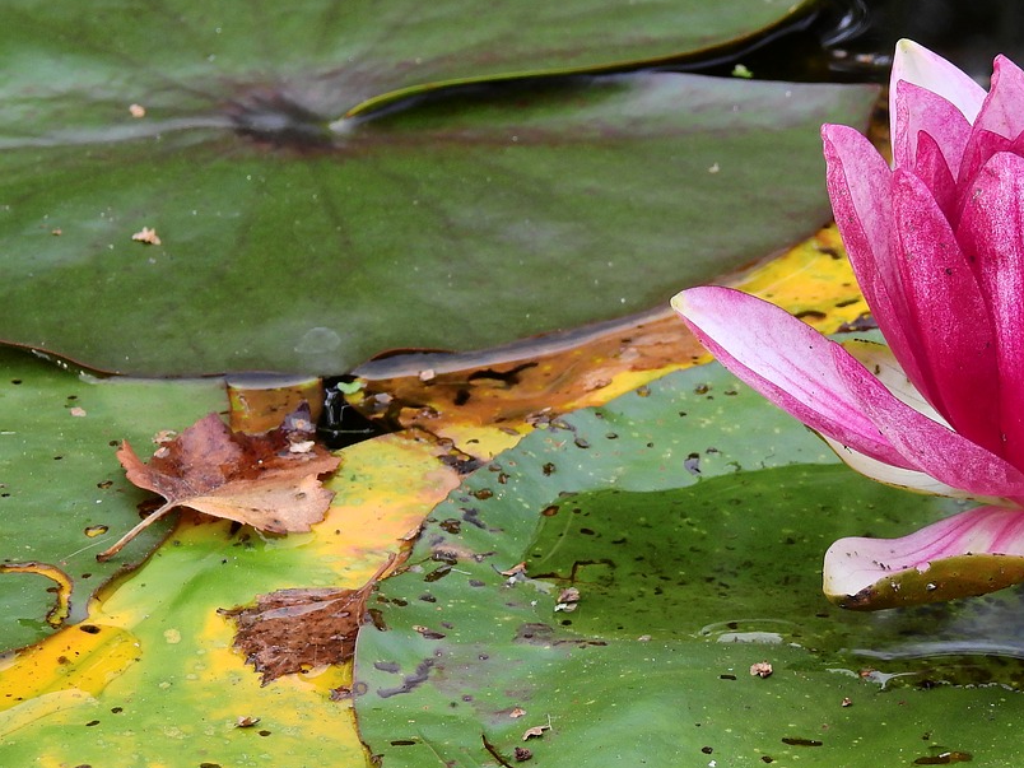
Q1. Along the optical axis, what's the offset from the water lily petal located at (837, 391) to point (381, 243)? Answer in cm.
A1. About 11.4 cm

Q2. Say the depth of the curled dead leaf located at (234, 475). Answer in cm.
A2. About 43.3 cm

Q3. Point (577, 507): less than 20 cm from camera? Yes or no?
A3. No

Q4. Taking depth into account, what's the distance between the curled dead leaf located at (234, 475) and the water lily petal located at (837, 391)? Answer in cm.
A4. About 13.2 cm

Q5. Tell me how far into the scene point (462, 74) sits, measured from the camera. Answer in cm.
A5. About 52.4 cm

Q6. From this vantage point, how far off is point (176, 46)? Answer in cm.
A6. About 53.2 cm

